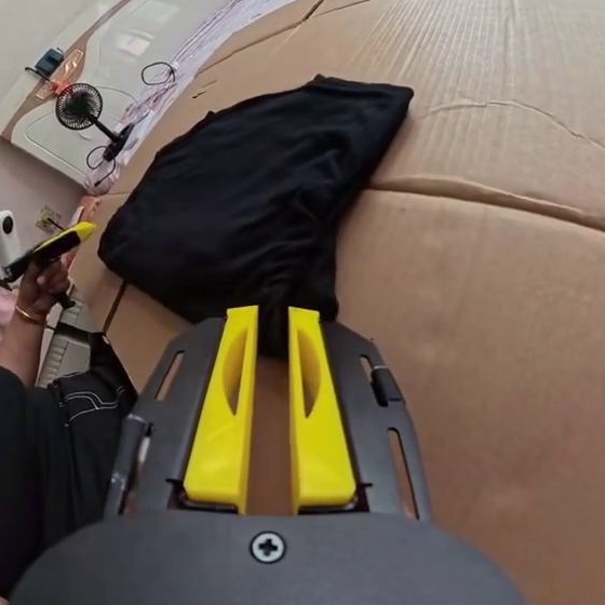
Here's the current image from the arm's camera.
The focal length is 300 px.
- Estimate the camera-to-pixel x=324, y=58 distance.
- 0.510 metres
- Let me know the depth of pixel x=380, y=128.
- 0.302 metres
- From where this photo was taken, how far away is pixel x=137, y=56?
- 1.516 metres
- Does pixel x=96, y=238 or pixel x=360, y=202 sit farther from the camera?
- pixel x=96, y=238
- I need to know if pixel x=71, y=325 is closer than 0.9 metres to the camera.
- no
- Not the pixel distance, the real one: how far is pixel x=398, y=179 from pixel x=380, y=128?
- 0.065 metres
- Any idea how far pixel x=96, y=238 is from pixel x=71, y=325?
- 0.807 metres
